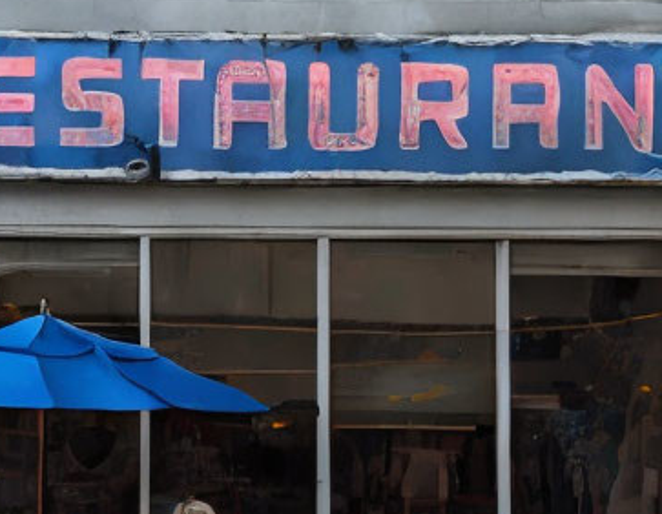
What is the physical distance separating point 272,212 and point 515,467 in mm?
2262

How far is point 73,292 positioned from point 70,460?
42.5 inches

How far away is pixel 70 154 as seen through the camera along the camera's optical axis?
11.4 meters

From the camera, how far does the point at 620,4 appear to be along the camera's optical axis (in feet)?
39.2

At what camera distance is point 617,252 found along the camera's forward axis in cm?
1194

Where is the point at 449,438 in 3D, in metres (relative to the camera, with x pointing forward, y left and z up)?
(11.79, -0.76, -1.17)

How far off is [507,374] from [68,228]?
9.73ft

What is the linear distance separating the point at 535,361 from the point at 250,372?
1.84m

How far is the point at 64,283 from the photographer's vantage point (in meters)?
11.6

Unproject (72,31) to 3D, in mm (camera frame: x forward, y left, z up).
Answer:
(11525, 1642, 1429)

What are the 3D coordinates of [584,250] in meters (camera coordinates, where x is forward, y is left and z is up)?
(11.90, -1.63, 0.04)

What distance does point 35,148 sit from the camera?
11341 mm

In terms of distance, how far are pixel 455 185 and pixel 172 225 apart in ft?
5.94

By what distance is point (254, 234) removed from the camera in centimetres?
1162

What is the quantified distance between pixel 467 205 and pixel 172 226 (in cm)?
189

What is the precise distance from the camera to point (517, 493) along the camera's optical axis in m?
11.8

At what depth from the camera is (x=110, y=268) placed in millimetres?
11626

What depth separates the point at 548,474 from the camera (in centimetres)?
1182
